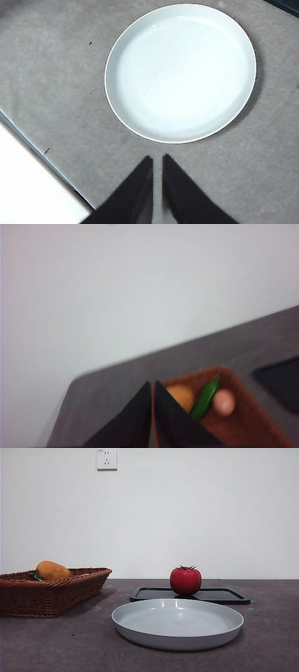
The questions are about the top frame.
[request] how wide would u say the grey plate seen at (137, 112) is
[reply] I'd put it at 0.184 m.
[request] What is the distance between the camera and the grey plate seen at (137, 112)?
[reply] I'd estimate 0.387 m.
